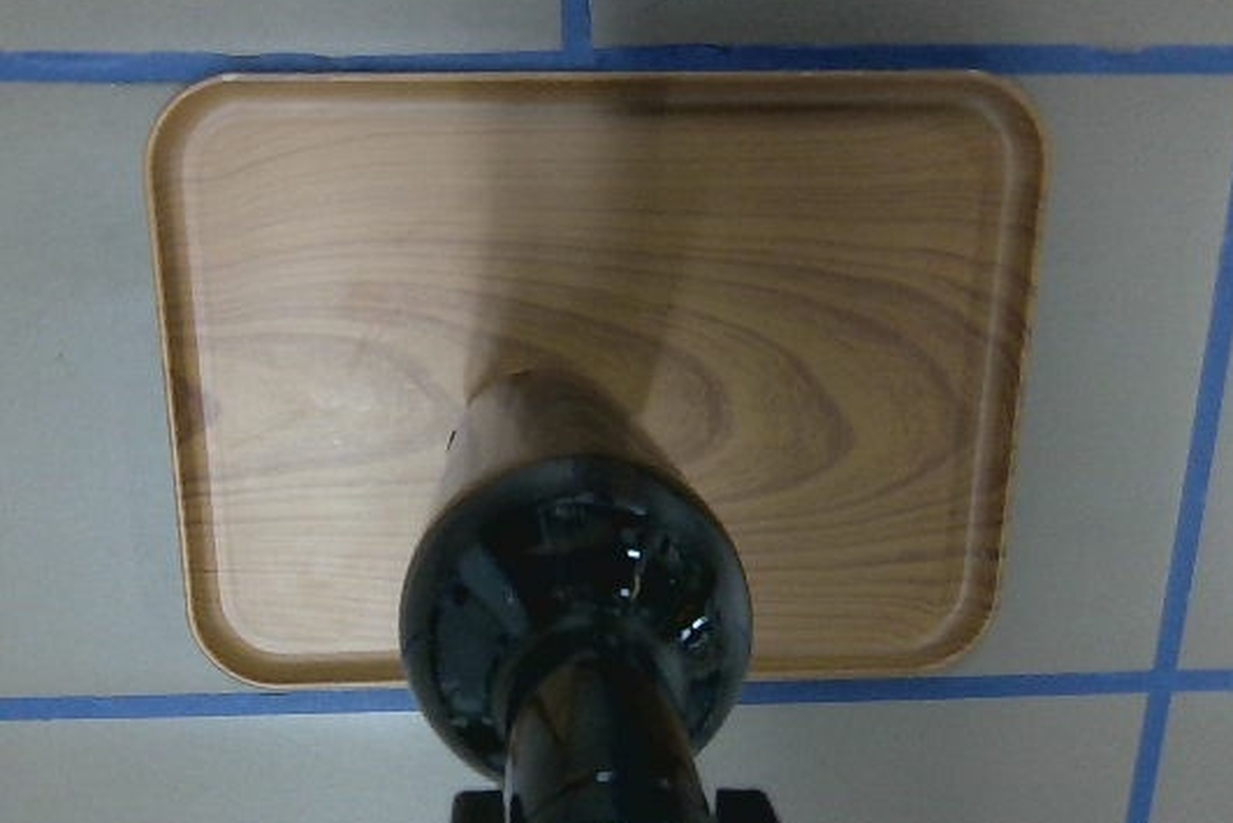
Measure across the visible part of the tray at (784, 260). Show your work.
True size ≈ 31.2 cm
Edge pixels: (168, 383), (1021, 369)
Size in pixels = √((1021 - 168)² + (383 - 369)²) = 853 px
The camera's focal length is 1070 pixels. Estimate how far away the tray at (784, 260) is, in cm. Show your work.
Distance = focal length · true size / size in pixels = 1070 · 31.2 / 853 = 39.1 cm
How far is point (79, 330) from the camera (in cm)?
38.1
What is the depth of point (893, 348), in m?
0.393
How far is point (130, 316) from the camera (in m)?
0.380
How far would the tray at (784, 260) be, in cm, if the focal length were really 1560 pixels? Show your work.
Distance = focal length · true size / size in pixels = 1560 · 31.2 / 853 = 57.1 cm
